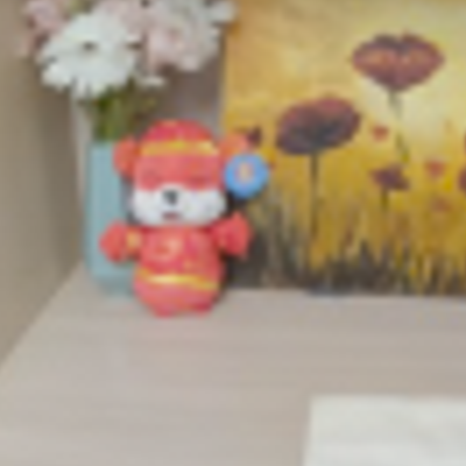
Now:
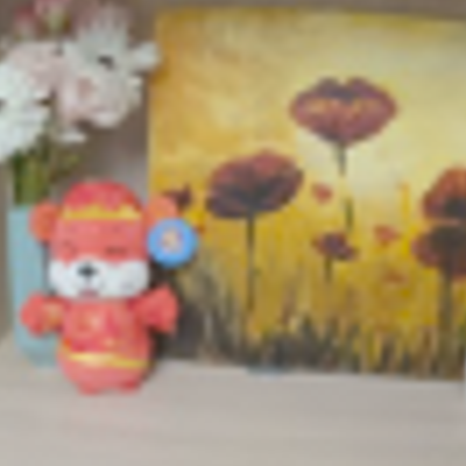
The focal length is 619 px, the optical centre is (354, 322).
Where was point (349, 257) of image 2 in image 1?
[403, 188]
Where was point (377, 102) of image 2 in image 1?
[426, 54]
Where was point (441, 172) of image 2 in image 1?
out of view
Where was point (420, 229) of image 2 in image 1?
[463, 163]
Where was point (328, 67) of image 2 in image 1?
[383, 23]
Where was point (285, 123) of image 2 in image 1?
[347, 71]
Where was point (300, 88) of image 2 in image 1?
[359, 41]
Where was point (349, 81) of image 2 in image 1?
[402, 36]
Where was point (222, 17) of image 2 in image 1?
out of view
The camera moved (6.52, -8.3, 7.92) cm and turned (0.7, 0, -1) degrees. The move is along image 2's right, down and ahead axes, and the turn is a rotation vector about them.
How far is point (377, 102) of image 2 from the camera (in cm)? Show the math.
In image 1: (426, 54)
Lens distortion: too large to triangulate
Depth by eye ~ 59.5 cm
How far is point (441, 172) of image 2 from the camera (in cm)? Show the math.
In image 1: out of view, so can't triangulate
Depth by eye ~ 61.9 cm
